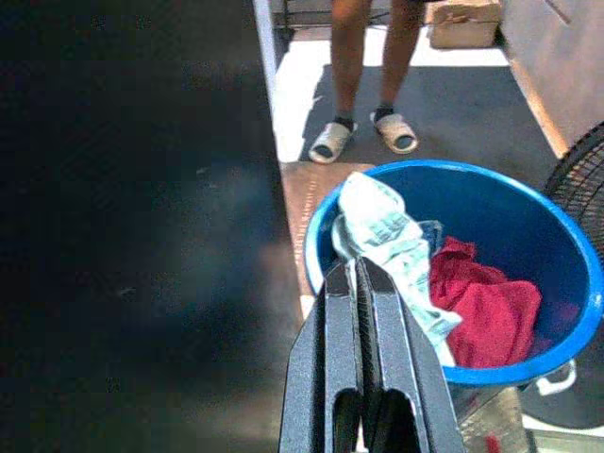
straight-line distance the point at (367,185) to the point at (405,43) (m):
0.93
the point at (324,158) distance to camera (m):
1.25
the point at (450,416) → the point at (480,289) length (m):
0.48
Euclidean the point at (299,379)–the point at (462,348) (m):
0.44
